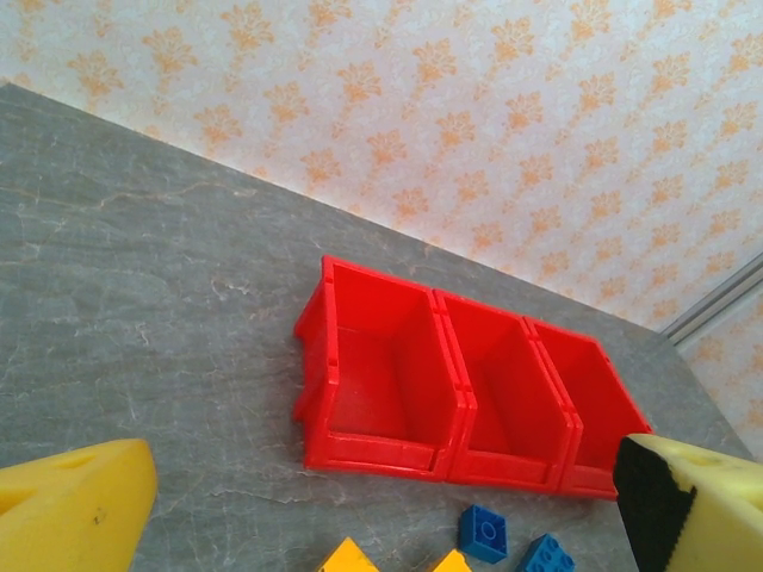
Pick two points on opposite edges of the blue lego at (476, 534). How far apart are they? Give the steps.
Physical span ≈ 3.9 cm
Edge pixels: (459, 534), (506, 534)
Apparent span = 506 - 459 = 47 px
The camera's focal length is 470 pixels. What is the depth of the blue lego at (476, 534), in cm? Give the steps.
Distance from the camera = focal length · physical span / apparent span = 470 · 3.9 / 47 = 39.0 cm
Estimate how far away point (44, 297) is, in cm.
35.9
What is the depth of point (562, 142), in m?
0.659
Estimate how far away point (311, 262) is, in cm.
54.7
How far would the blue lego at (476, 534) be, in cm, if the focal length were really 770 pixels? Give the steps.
Distance from the camera = focal length · physical span / apparent span = 770 · 3.9 / 47 = 63.9 cm
